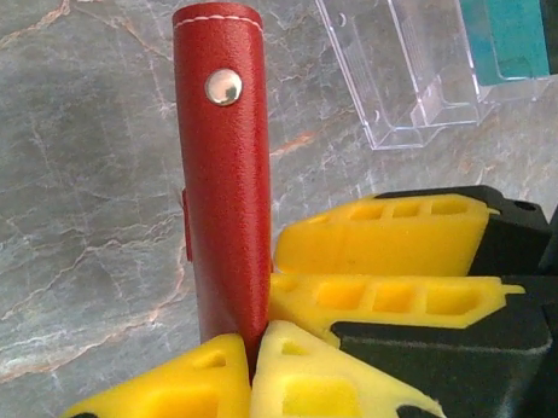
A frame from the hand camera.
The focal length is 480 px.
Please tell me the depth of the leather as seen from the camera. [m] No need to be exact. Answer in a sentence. The camera is 0.08 m from the leather.
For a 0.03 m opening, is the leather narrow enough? yes
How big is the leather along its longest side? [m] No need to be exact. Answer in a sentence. It's about 0.06 m long.
